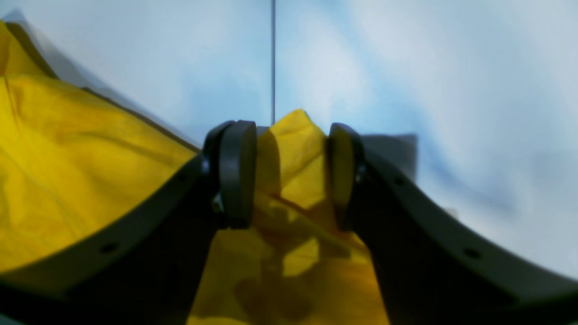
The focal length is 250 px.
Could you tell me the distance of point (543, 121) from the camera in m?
0.10

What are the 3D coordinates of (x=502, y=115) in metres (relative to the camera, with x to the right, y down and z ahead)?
(0.089, -0.020, 0.103)

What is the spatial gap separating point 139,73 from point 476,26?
0.546 ft

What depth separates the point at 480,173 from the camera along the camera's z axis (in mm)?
108

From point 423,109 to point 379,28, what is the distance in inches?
1.60

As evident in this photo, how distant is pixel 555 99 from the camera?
9.7 cm

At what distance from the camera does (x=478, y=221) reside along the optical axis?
0.365ft

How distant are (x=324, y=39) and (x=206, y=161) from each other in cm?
7.8

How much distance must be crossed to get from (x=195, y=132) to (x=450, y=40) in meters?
0.13

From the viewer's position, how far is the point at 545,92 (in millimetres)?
98

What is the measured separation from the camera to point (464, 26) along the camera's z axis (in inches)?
3.96

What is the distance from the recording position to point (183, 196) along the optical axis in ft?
0.24

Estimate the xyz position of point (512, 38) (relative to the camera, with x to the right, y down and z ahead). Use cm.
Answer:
(8.9, -5.0, 9.7)

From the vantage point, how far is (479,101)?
0.10 metres

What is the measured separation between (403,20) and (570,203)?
10.4 centimetres

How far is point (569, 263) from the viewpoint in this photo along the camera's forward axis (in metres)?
0.10

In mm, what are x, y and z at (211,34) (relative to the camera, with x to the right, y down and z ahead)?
(-40, -66, 127)
